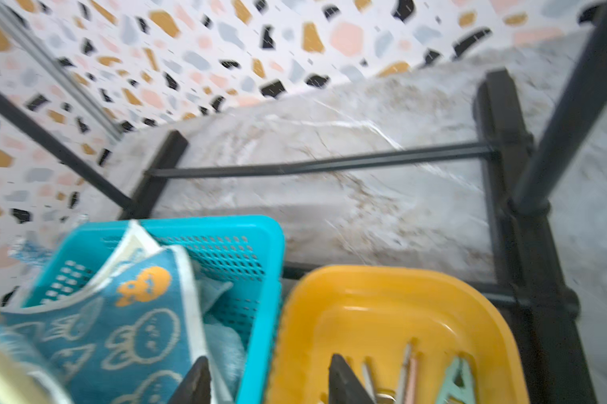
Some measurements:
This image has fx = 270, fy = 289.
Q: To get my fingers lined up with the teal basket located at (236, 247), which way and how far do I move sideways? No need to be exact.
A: For the teal basket: 0.04 m left.
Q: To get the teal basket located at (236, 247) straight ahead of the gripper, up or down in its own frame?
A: The gripper should go down.
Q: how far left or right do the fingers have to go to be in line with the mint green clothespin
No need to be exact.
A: Maybe 0.14 m right.
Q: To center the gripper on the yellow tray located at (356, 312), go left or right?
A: Pretty sure it's right.
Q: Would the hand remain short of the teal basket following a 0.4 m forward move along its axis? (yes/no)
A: No
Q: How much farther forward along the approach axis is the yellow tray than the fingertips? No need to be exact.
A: The yellow tray is 0.14 m ahead.
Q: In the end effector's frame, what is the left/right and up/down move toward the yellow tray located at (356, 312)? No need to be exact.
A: You'd move 0.09 m right and 0.12 m down.
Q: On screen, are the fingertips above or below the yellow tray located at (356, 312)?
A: The fingertips appear below the yellow tray located at (356, 312) in the photo.
